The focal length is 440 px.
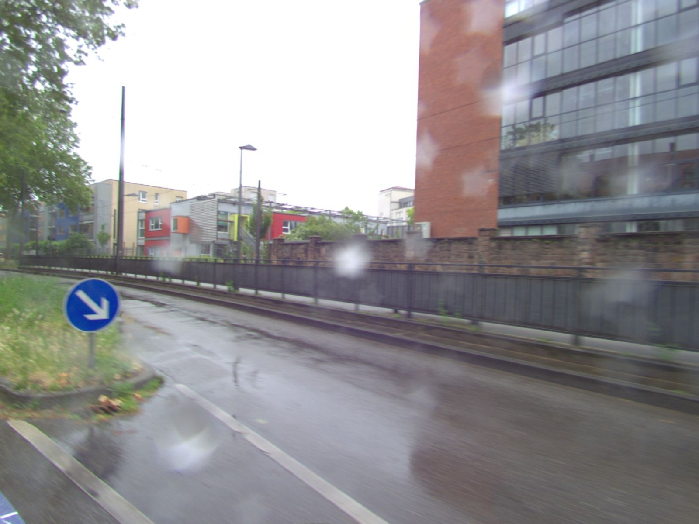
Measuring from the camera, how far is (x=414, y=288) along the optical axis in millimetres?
7932

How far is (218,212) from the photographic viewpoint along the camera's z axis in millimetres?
41449

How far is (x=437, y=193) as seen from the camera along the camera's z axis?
2731 cm

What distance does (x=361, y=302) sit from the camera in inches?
341

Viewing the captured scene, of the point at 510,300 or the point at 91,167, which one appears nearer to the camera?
the point at 510,300

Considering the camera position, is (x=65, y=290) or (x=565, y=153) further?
(x=565, y=153)

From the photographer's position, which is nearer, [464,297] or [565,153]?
[464,297]

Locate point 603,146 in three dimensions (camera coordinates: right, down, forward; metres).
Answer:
(13.31, -5.90, 23.94)

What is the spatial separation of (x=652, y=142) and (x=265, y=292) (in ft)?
70.2

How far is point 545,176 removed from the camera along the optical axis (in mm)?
22774

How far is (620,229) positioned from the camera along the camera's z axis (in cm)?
1404

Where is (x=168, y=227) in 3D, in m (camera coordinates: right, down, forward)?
(-20.98, -3.90, 49.12)

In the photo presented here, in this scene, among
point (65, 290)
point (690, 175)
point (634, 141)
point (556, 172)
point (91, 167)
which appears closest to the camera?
point (65, 290)

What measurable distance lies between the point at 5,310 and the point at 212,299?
5.10 meters

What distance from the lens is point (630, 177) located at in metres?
20.5

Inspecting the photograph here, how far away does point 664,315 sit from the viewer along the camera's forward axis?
5090 millimetres

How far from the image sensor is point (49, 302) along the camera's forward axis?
304 inches

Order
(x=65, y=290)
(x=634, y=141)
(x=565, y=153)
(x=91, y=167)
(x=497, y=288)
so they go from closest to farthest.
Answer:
(x=497, y=288) → (x=65, y=290) → (x=634, y=141) → (x=565, y=153) → (x=91, y=167)

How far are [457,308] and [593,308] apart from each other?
2.06 m

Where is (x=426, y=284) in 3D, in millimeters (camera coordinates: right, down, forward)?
(1324, 383, 7703)

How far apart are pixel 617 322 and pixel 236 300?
816 centimetres

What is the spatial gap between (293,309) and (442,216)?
1925 cm

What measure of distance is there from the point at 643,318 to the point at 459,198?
21.6 m
